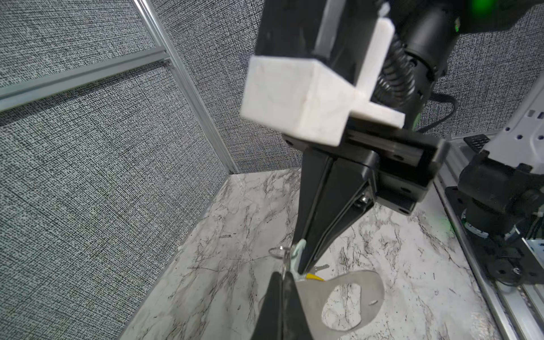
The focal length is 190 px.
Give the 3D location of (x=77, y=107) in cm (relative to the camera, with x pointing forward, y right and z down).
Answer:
(43.8, -46.8, -14.7)

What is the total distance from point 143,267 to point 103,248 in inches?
4.45

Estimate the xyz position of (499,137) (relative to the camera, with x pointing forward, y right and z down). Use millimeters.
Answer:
(284, 328, -53)

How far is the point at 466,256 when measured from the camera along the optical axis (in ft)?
1.136

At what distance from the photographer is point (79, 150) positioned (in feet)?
1.439

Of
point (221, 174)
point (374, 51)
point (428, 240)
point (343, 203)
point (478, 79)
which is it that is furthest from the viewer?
point (221, 174)

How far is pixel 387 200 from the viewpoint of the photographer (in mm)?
140

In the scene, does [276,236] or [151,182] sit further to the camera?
[151,182]

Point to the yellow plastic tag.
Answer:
[314, 276]

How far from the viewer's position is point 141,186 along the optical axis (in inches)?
21.83

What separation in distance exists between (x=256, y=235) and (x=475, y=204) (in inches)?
18.71

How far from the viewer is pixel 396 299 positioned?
1.085ft

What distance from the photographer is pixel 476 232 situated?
353 mm

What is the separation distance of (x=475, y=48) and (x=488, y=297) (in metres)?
0.508

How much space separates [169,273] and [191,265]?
0.069m

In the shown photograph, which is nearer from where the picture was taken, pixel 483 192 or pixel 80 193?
pixel 483 192

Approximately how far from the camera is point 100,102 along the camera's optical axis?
477 millimetres

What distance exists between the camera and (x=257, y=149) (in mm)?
806
